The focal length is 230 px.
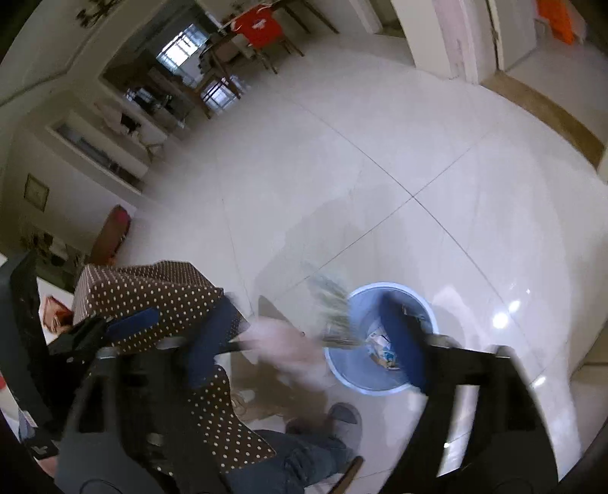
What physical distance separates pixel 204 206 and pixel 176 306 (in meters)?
1.383

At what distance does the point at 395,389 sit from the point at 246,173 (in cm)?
137.1

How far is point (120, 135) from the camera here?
286.9 centimetres

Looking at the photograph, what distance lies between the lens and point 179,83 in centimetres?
204.1

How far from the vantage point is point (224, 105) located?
2.399m

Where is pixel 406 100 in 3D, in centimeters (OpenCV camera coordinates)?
(53.8, -71.1, 100.6)

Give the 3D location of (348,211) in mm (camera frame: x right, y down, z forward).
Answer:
(172, -92, 912)

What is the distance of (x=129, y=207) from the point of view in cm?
256.3

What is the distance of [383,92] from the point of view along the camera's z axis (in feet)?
3.671

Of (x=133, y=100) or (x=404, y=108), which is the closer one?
(x=404, y=108)

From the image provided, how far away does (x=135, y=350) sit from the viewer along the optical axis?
8.14 inches

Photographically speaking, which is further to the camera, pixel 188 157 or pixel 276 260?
pixel 188 157

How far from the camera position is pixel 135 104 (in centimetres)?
286.1

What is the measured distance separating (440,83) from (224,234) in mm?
1504

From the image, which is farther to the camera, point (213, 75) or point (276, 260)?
point (213, 75)

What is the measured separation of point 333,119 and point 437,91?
625 mm

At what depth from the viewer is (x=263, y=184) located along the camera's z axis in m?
1.269
